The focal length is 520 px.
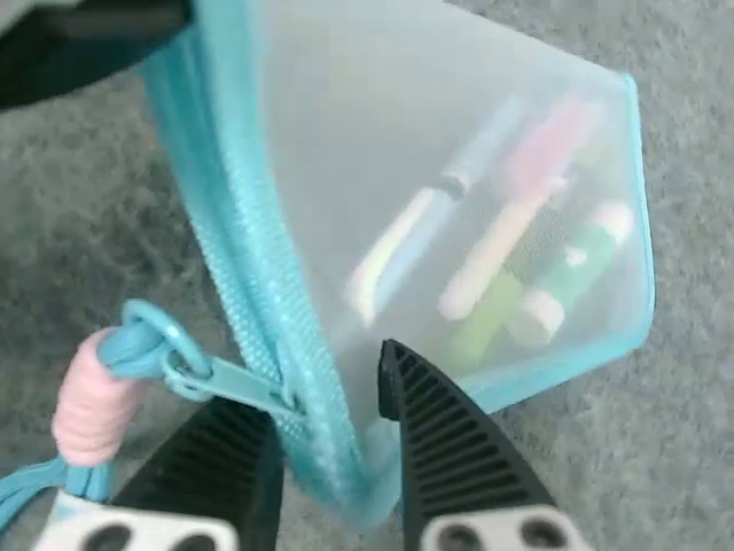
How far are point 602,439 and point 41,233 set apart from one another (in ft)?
0.78

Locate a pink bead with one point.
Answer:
(98,402)

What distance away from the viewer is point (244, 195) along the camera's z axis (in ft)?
0.34

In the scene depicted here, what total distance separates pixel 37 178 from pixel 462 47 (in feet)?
0.57

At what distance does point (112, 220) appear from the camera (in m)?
0.18

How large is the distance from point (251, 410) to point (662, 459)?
218 millimetres

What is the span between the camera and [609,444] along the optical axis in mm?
234

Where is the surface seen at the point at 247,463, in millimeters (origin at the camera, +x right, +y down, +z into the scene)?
(-24, 34, 93)

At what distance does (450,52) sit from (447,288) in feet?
0.34

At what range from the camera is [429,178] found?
0.21 m

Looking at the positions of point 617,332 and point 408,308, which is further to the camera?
point 617,332

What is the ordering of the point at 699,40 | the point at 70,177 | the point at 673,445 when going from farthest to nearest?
1. the point at 699,40
2. the point at 673,445
3. the point at 70,177

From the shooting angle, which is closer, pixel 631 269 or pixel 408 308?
pixel 408 308

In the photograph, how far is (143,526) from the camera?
7.3 centimetres

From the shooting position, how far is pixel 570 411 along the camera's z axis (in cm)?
22.9

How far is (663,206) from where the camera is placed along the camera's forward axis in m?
0.27

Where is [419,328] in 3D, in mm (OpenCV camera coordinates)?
(16, 20, 196)

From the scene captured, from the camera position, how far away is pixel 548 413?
0.739ft
